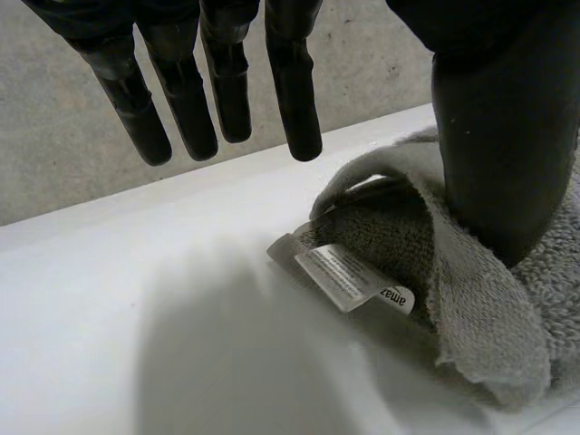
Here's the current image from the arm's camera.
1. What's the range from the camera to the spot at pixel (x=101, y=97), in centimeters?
about 51.3 cm
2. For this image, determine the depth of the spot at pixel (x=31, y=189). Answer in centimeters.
about 52.2 cm
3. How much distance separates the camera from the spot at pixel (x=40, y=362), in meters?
about 0.243 m
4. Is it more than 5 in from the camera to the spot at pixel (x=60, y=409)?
yes
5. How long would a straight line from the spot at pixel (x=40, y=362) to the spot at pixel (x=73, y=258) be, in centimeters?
about 15.3 cm
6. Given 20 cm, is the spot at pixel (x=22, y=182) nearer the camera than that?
no
